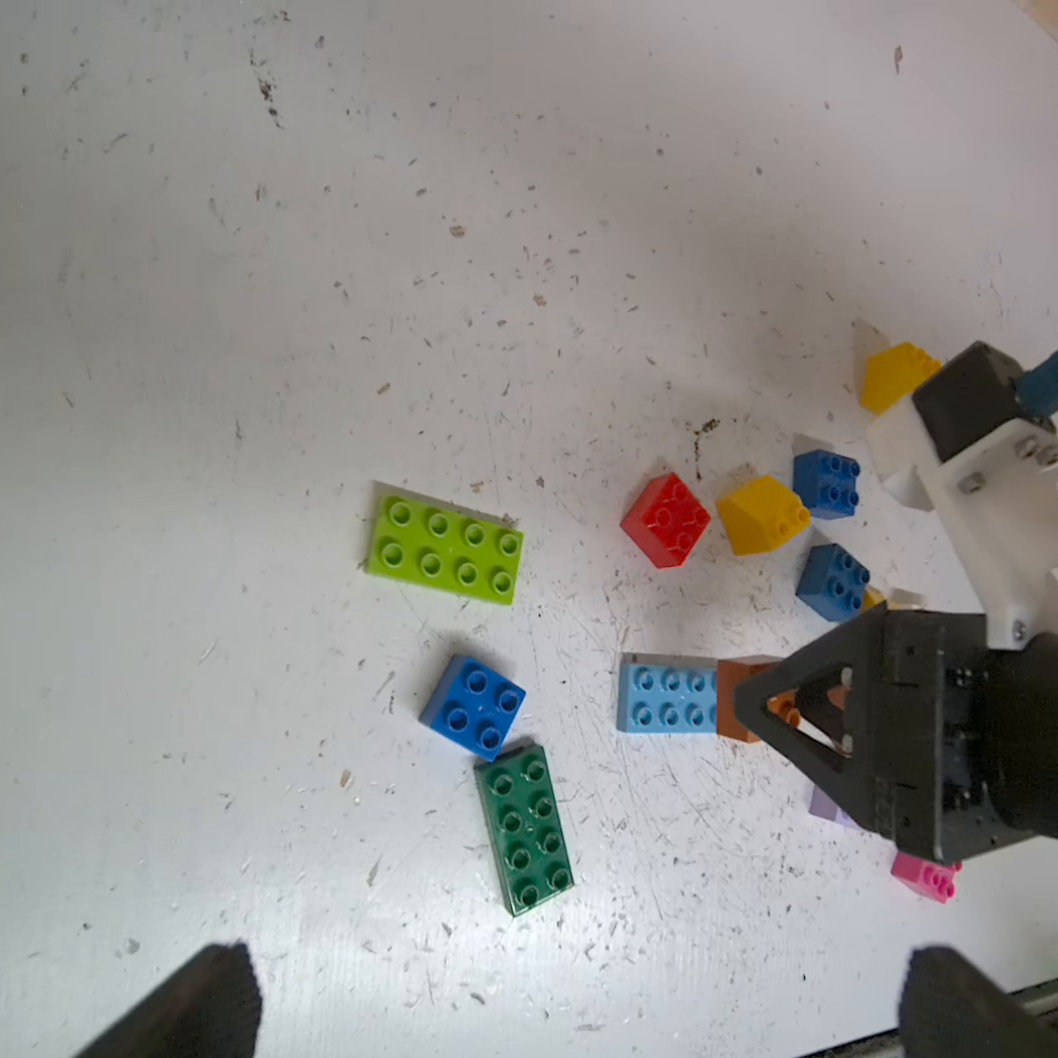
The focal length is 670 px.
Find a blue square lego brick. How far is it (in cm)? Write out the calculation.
Location: (473, 709)
Opposite edges: (438, 685), (510, 728)
Apparent span = √((510 - 438)² + (728 - 685)²) = 84 px
Physical span ≈ 3.5 cm
Depth = focal length × physical span / apparent span = 670 × 3.5 / 84 = 27.9 cm
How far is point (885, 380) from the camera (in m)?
0.41
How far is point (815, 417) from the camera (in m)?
0.40
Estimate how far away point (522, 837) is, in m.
0.30
